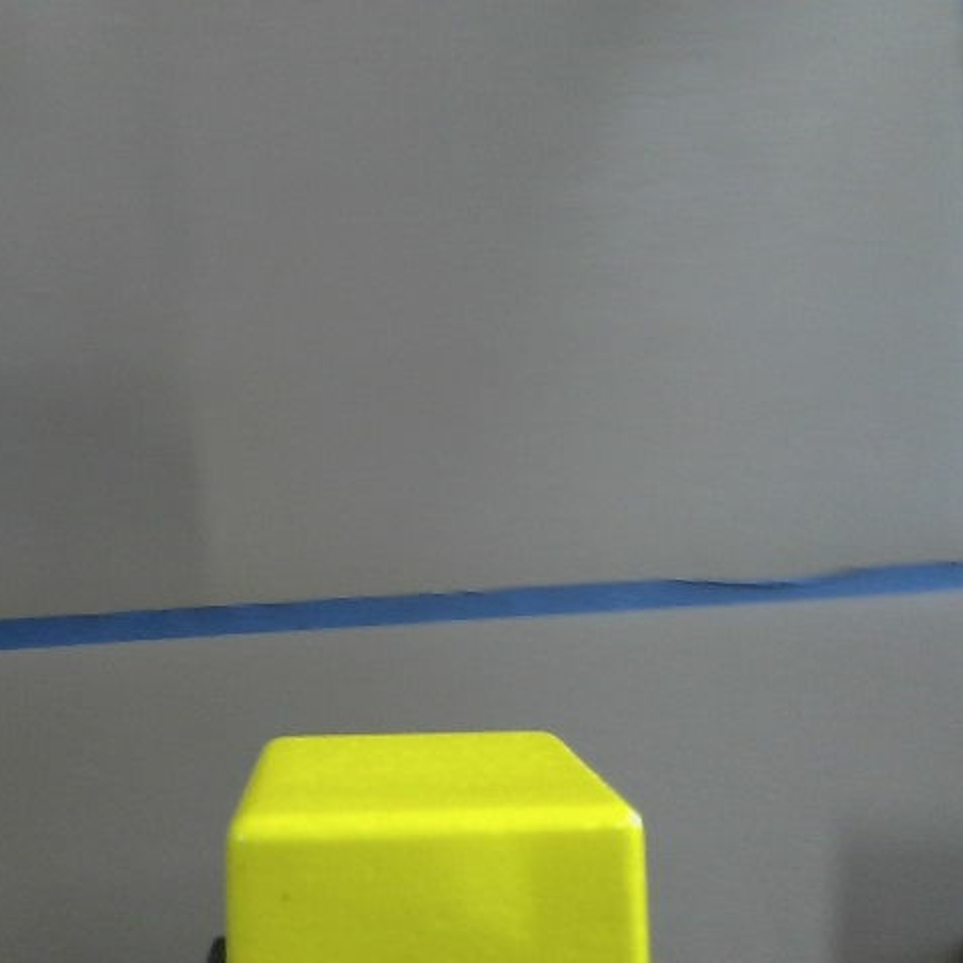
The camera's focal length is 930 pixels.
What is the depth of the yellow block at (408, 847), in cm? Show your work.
Physical size ~ 5.3 cm
Edge pixels: (229, 847), (643, 847)
Size in the image = 643 - 229 = 414 px
Distance = focal length * physical size / size in the image = 930 * 5.3 / 414 = 11.9 cm
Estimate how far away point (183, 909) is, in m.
0.289
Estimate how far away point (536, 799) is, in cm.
12.5
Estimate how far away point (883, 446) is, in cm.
30.2
